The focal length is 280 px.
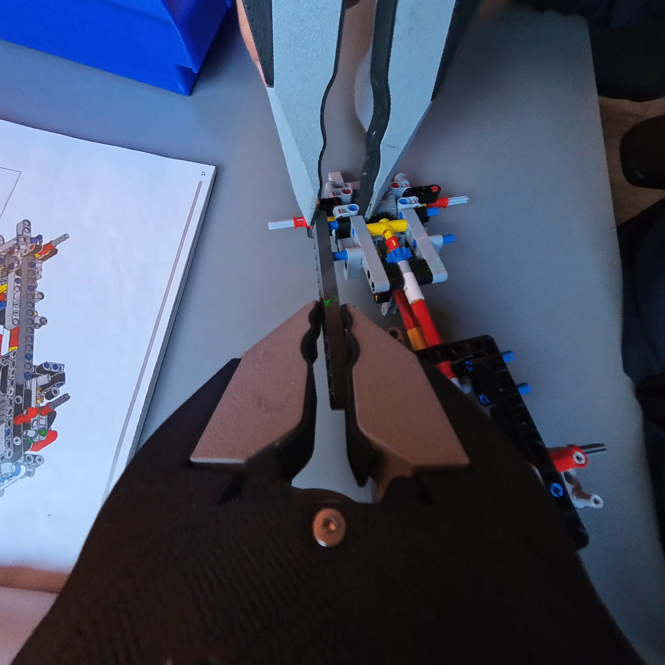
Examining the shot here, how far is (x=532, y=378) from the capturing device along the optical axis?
0.191 m

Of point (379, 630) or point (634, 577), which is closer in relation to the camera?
point (379, 630)

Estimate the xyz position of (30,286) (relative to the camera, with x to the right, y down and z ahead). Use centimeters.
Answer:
(-18.2, -2.8, 16.8)

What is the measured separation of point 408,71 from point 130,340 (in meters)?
0.198

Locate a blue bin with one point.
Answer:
(108, 35)

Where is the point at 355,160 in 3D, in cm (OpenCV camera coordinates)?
(1.8, -13.0, 21.0)

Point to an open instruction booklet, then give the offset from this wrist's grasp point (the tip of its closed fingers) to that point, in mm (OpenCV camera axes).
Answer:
[89, 252], offset (-153, -36, 24)

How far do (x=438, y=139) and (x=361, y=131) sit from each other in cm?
6.1

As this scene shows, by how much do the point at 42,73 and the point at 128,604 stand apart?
0.325m

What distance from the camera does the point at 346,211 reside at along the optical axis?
0.541 ft

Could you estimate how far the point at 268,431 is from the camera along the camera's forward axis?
0.233 feet

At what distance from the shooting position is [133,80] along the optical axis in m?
0.205

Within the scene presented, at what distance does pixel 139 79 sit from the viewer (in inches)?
7.88

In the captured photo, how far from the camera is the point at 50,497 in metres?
0.149

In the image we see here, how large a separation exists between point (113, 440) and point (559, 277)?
0.313 meters

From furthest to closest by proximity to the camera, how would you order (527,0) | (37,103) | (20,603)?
(527,0)
(37,103)
(20,603)

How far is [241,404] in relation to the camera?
0.258 ft

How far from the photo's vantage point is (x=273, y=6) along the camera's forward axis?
97 mm

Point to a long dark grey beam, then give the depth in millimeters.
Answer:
[325, 266], 144 millimeters
